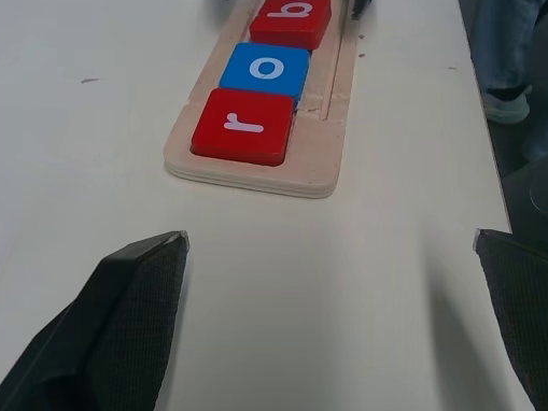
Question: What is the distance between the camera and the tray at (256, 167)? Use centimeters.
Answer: 14.7

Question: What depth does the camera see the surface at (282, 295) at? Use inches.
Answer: 5.1

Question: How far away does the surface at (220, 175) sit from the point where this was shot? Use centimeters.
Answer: 14.8

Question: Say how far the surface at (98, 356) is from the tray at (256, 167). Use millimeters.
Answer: 93

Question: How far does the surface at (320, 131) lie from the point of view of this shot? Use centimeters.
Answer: 16.0

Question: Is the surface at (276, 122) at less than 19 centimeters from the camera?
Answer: Yes

